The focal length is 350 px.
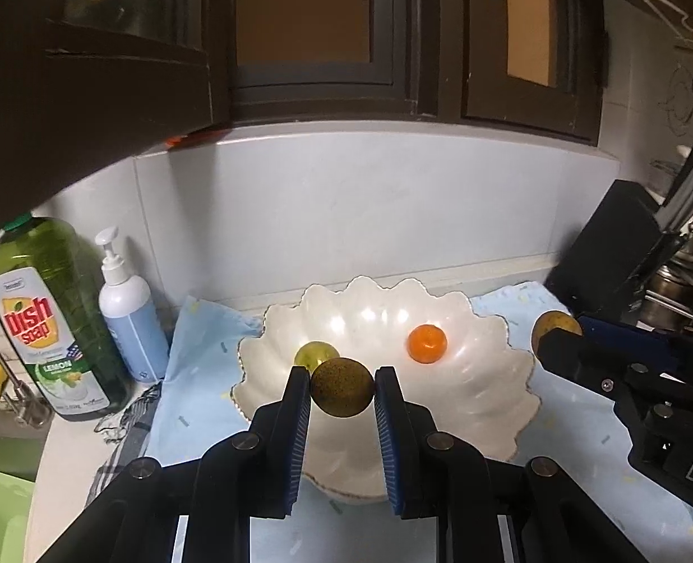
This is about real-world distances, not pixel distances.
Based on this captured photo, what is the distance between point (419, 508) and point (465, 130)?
0.444 metres

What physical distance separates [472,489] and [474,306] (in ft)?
1.449

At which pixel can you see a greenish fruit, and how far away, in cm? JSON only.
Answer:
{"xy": [309, 352], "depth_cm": 33.4}

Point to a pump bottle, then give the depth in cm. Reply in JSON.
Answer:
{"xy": [130, 312], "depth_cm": 29.0}

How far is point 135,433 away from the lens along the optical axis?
0.896 ft

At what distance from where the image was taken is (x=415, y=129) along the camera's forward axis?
37.4 cm

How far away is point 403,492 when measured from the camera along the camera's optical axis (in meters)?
0.066

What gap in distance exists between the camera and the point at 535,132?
18.55 inches

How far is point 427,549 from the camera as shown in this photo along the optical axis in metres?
0.203

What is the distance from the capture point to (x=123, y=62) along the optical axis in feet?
0.409

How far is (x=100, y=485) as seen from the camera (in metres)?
0.216

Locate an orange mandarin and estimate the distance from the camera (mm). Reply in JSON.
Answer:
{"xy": [426, 342], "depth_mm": 367}

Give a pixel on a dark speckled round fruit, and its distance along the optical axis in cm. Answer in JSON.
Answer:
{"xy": [342, 386], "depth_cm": 11.0}

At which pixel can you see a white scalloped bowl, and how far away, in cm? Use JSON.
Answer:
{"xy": [464, 412], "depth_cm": 31.5}

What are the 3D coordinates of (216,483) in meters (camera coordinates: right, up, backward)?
(-0.028, -0.043, -0.061)

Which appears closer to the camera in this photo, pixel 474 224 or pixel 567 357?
pixel 567 357

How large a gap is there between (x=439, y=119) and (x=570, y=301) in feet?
1.121

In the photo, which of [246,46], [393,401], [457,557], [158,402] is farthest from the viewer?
[246,46]

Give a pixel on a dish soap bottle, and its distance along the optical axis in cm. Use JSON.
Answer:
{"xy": [46, 322], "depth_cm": 22.2}

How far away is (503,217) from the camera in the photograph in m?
0.458

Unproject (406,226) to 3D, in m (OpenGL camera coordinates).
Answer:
(0.075, 0.068, -0.421)

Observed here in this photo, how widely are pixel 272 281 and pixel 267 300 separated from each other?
0.026 metres

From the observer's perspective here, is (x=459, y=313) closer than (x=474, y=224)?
Yes
